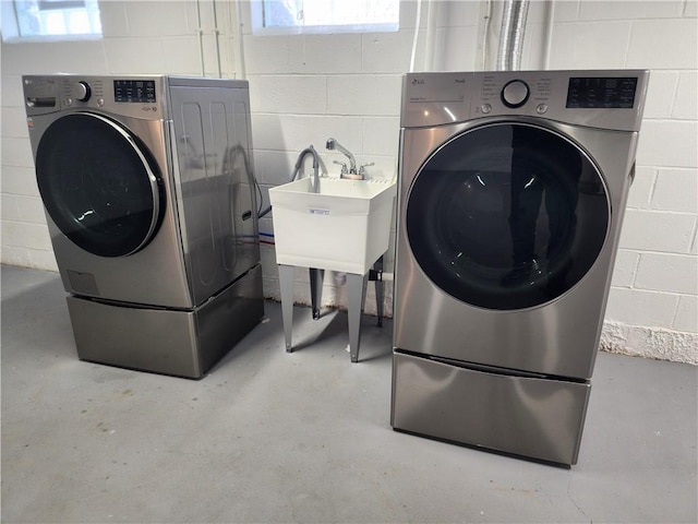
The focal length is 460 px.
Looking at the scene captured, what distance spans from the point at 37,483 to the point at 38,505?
0.10 metres

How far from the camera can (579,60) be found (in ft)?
6.25

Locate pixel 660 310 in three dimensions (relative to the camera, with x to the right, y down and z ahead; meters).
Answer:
(1.43, 0.22, 2.10)

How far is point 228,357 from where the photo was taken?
2.12 meters

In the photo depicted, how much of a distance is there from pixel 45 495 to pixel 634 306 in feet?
7.93

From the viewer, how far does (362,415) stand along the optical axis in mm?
1733

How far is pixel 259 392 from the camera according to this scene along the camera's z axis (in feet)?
6.13

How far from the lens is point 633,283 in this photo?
211cm

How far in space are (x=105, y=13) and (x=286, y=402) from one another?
2294 millimetres

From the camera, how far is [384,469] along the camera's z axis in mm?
1475

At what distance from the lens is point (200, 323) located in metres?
1.90

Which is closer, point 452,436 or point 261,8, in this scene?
point 452,436

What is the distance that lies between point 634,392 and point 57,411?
2290mm

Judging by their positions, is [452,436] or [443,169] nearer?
[443,169]

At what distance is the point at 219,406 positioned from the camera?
5.83ft

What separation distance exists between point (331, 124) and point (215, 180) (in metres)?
0.71

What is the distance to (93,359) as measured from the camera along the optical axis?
81.2 inches

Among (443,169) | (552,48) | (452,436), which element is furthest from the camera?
(552,48)

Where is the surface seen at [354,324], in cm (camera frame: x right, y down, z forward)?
(3, 28, 205)

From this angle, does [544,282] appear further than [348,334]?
No

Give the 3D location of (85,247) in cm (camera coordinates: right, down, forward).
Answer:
(-105, -6, 182)

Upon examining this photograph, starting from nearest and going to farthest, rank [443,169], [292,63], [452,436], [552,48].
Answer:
[443,169], [452,436], [552,48], [292,63]

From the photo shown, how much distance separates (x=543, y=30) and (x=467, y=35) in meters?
0.31
